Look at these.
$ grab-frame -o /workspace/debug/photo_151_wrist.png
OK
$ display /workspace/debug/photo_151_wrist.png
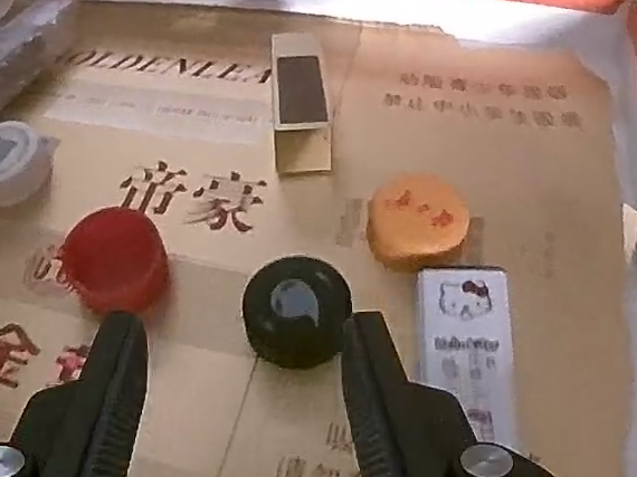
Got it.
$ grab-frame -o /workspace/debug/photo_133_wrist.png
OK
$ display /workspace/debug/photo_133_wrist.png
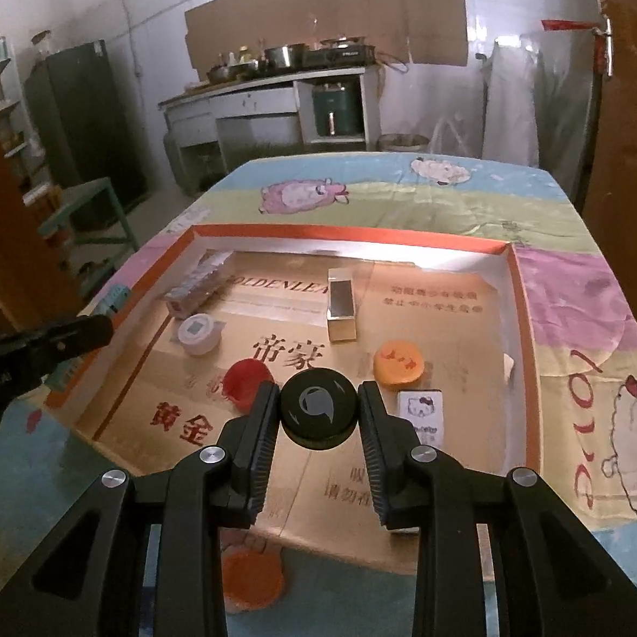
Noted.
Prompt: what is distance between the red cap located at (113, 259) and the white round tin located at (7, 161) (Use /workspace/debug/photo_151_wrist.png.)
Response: 60mm.

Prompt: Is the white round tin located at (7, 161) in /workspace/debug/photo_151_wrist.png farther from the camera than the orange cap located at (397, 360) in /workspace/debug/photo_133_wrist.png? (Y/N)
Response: Y.

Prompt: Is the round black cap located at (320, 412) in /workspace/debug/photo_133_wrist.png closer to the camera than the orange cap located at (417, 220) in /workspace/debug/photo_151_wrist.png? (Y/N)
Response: Y.

